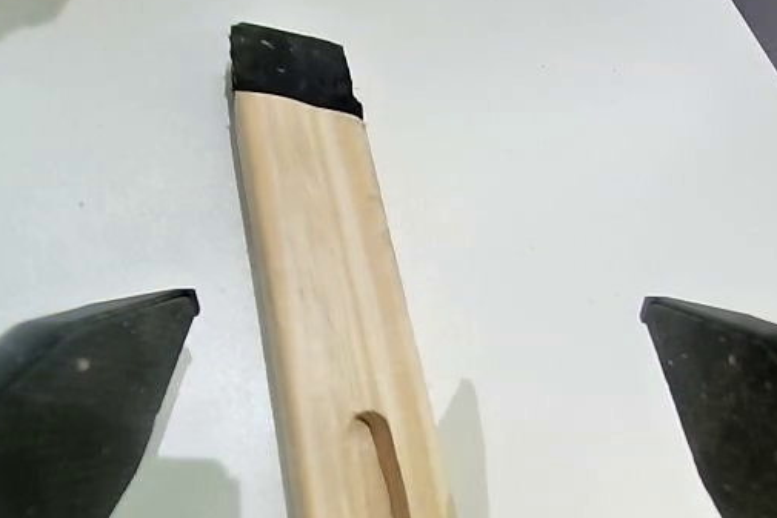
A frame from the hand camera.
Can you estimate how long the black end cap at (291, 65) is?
3.7 cm
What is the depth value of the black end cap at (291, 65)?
14.7 cm
